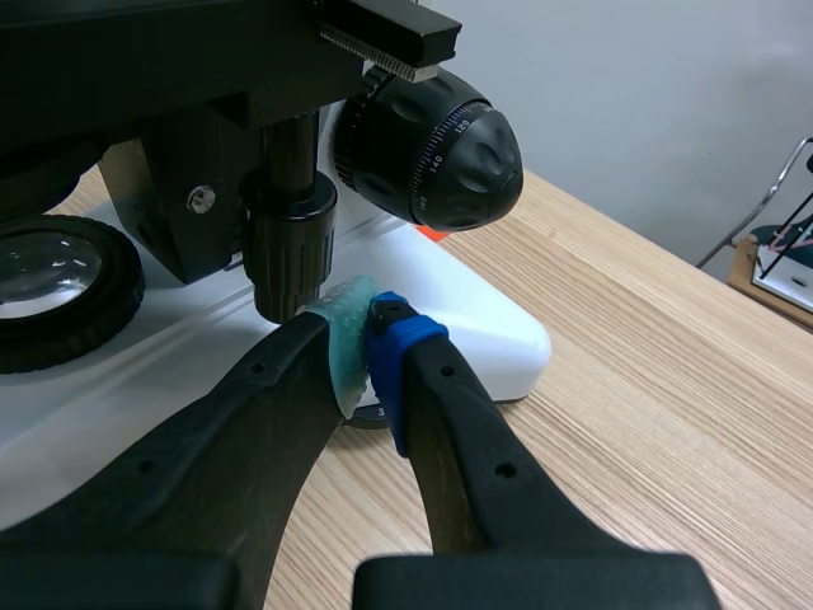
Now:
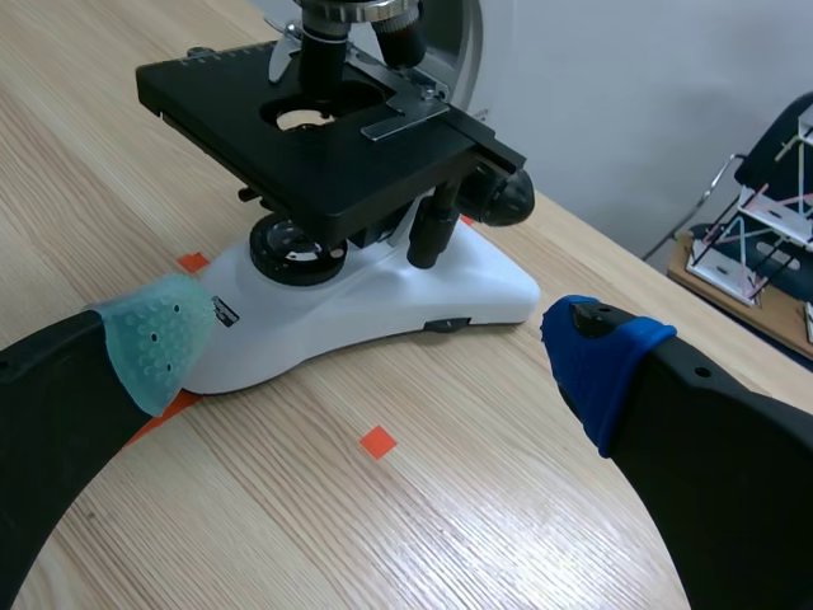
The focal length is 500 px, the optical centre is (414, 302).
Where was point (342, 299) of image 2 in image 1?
[123, 391]
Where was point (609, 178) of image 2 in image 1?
[647, 178]
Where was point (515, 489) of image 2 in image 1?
out of view
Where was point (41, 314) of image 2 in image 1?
out of view
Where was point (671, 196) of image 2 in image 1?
[725, 195]
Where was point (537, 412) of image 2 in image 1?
hidden
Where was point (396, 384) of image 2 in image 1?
hidden
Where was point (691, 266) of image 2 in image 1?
[759, 278]
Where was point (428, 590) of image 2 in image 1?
out of view
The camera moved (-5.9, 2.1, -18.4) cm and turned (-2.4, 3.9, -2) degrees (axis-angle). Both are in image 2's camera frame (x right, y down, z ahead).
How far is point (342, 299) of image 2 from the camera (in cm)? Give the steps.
Match in image 1: (123, 391)
Lens distortion: small
Corrected for the turn = (123, 391) rotated by (2.4, -3.9, 2) degrees = (75, 362)
Shift in x = 75 - 342 = -267 px
Pixels from centre = 75 - 414 = -339 px
Depth = (focal length * move right - pixels from centre * move ahead) / shift = (500 * (-5.9) - (-339) * (-18.4)) / (-267) = (-2950 - 6237.6) / (-267) = -9187.6 / (-267) = 34.4 cm
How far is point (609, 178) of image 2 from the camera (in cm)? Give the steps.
Match in image 1: (647, 178)
Lens distortion: small
Corrected for the turn = (647, 178) rotated by (2.4, -3.9, 2) degrees = (613, 167)
Shift in y = 167 - 178 = -11 px
Pixels from centre = 167 - 302 = -135 px
Depth = (focal length * move down - pixels from centre * move ahead) / shift = (500 * 2.1 - (-135) * (-18.4)) / (-11) = (1050 - 2484) / (-11) = -1434 / (-11) = 130.4 cm
